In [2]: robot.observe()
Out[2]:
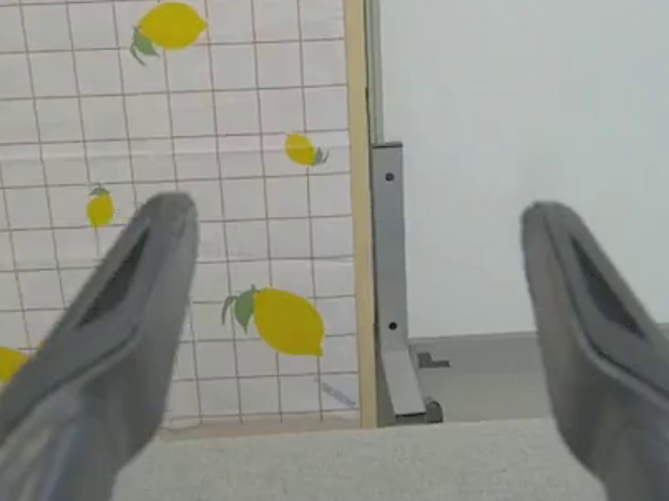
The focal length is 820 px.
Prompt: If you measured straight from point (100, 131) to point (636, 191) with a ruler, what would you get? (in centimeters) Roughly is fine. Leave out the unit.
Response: 71

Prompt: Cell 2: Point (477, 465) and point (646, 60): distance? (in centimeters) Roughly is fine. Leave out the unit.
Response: 77

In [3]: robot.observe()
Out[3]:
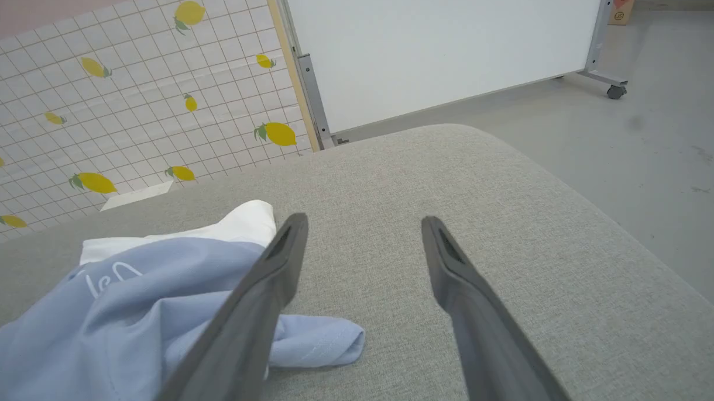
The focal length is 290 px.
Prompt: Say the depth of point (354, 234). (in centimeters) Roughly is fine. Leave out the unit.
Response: 28

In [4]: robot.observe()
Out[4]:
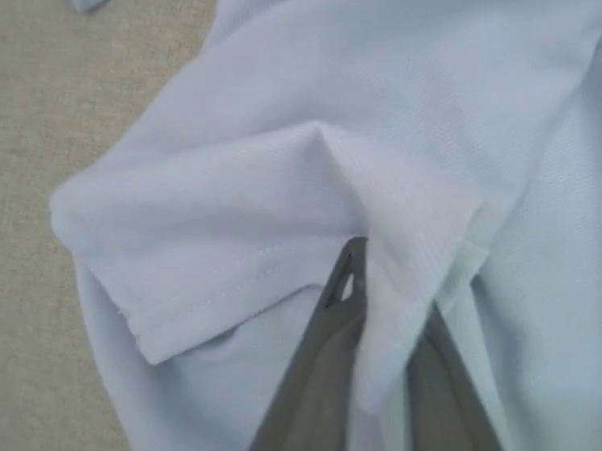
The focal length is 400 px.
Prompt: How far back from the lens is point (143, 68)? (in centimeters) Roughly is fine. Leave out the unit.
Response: 18

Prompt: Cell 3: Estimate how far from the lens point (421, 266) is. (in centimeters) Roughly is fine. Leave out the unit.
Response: 25

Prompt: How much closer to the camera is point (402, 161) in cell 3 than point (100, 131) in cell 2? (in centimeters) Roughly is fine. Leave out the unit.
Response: 51

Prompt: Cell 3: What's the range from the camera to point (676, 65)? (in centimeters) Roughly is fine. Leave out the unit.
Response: 122

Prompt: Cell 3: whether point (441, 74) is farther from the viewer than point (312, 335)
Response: yes

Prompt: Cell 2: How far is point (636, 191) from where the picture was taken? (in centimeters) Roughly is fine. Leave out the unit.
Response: 112

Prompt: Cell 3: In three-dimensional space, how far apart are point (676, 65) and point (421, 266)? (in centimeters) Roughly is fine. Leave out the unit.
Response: 183

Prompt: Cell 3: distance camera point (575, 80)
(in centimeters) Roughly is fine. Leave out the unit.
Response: 129

